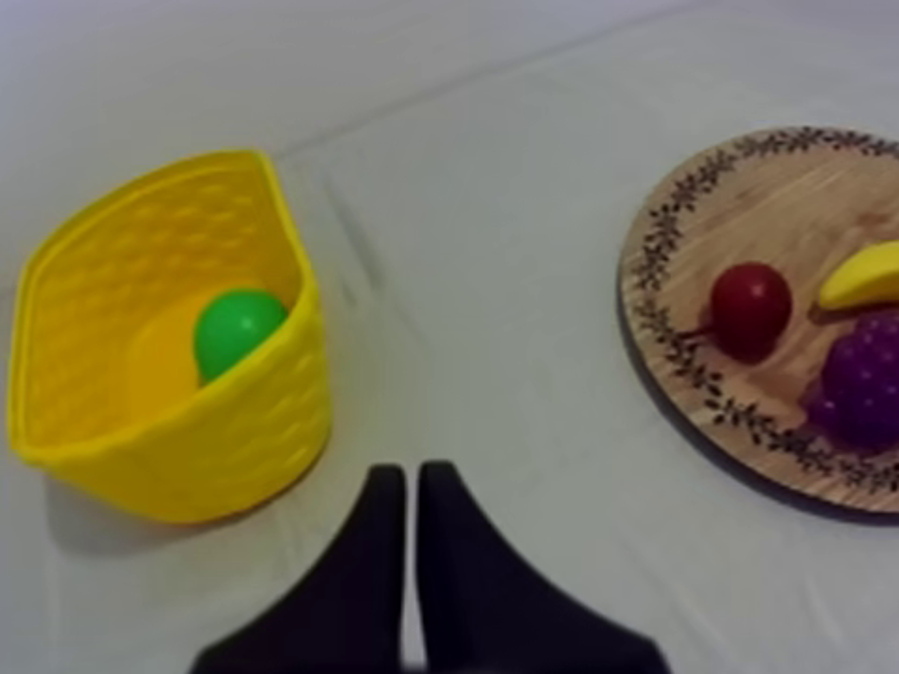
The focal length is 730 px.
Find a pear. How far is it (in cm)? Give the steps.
Position in the image: (235, 332)
Edges: (194, 354), (272, 295)
Span in pixels = sqrt((272 - 194)^2 + (354 - 295)^2) = 98 px
Real span ≈ 6.2 cm
Depth = focal length * real span / span in pixels = 730 * 6.2 / 98 = 46.2 cm
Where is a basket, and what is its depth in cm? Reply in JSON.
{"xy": [147, 450], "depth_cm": 34.0}
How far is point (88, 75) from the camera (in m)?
0.56
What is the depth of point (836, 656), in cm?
27.8
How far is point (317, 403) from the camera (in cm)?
40.3
